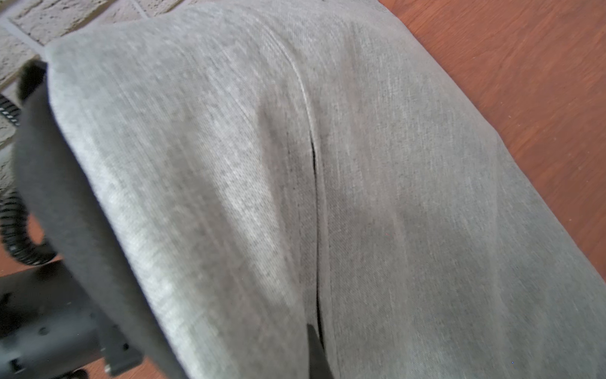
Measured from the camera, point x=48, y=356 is 11.0 cm away.
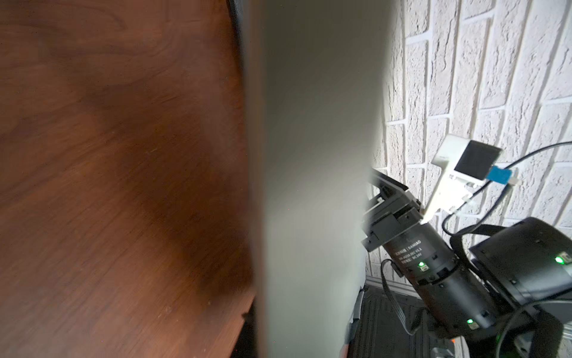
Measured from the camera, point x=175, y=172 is 18.2 cm away.
